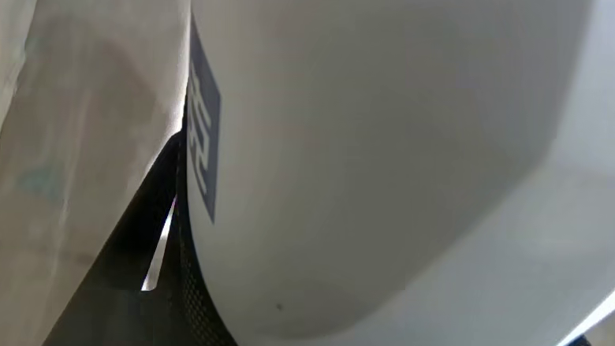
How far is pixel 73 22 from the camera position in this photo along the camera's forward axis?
297mm

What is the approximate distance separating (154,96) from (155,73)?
1.5 centimetres

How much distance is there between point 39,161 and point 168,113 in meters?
0.080

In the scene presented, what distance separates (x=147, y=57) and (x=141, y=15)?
1.08 inches

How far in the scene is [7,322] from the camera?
0.877 feet

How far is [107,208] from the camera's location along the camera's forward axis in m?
0.290

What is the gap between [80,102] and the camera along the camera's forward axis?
293mm

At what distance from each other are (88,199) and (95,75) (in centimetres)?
7.6

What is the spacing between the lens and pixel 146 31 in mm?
310

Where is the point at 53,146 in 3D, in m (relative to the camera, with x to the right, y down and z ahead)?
(-0.149, -0.015, 0.285)

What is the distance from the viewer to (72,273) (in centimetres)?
28.1

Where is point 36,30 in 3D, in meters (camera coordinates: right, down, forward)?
(-0.162, -0.086, 0.289)

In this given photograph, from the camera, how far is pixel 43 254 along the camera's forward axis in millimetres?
277

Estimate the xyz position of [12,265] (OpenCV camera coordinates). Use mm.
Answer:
(-166, 52, 271)

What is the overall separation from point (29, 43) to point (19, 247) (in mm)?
120

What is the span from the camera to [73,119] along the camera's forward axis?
0.954 feet

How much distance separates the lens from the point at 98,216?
28.8 cm
